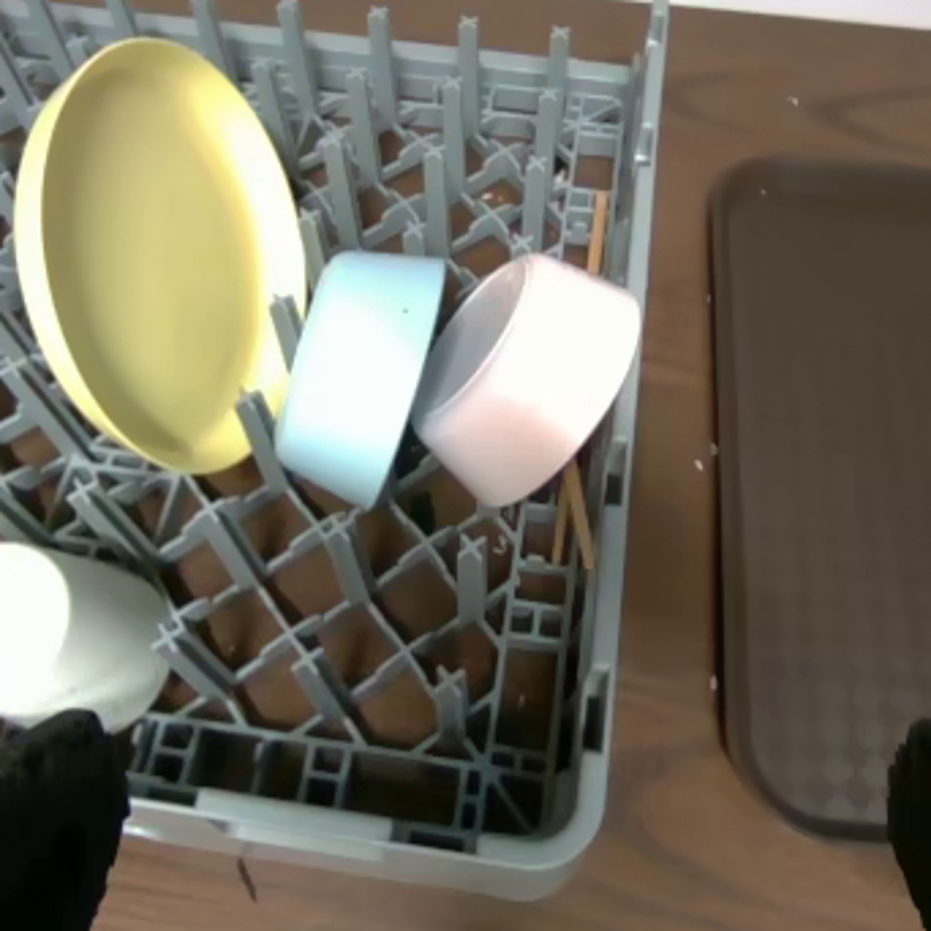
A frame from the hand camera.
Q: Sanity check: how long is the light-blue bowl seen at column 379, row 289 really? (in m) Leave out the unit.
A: 0.099
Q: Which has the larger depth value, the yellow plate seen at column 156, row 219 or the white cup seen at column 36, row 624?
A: yellow plate
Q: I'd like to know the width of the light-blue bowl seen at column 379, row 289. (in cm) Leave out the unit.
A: 5.0
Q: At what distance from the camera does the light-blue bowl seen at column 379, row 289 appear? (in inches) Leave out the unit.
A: 14.0
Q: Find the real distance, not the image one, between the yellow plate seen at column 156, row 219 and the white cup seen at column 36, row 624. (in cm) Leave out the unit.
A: 18.1
